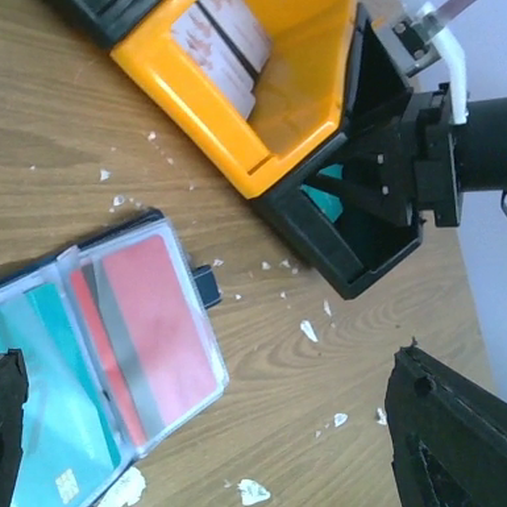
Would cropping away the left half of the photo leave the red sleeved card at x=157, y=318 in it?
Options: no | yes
no
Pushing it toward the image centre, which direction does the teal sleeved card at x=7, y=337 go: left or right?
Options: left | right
right
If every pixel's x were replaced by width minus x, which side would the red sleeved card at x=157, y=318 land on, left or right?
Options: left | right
right
